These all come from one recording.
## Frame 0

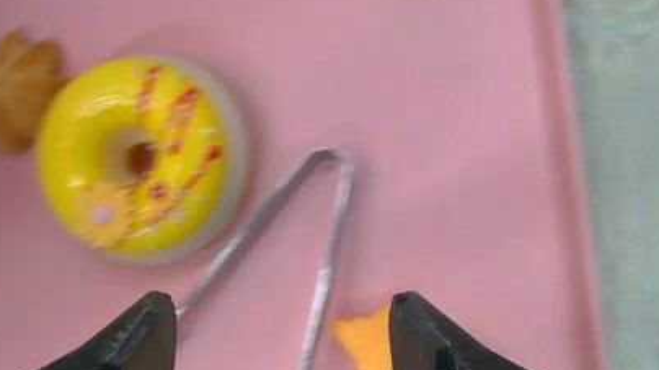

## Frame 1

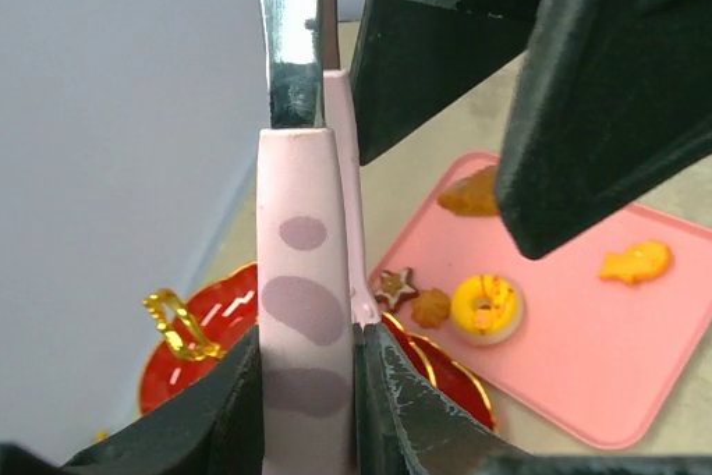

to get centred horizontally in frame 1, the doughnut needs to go left.
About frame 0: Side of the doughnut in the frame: left.
